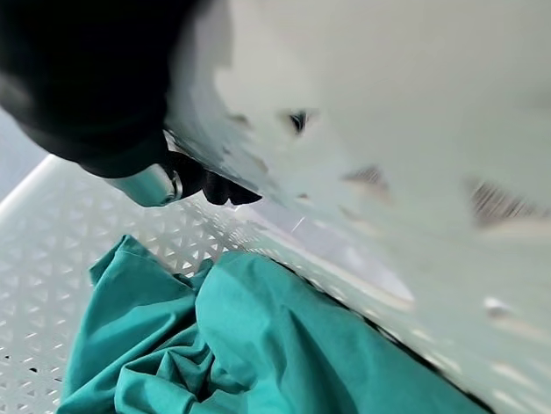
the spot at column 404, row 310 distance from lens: 70 millimeters.
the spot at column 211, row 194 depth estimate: 97 millimeters.
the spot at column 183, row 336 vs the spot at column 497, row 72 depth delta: 118 millimeters.
